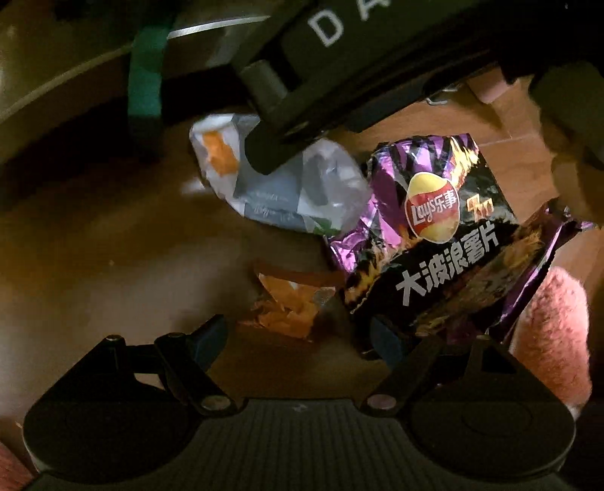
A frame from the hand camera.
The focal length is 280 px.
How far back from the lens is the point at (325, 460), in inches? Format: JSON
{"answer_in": 1.7}

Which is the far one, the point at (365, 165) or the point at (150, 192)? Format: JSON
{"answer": "point at (365, 165)"}

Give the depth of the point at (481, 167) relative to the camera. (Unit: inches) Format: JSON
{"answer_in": 9.4}

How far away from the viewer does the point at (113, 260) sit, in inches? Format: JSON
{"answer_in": 6.1}

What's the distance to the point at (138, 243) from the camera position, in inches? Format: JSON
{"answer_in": 6.4}

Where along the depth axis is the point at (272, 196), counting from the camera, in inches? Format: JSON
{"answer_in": 6.3}

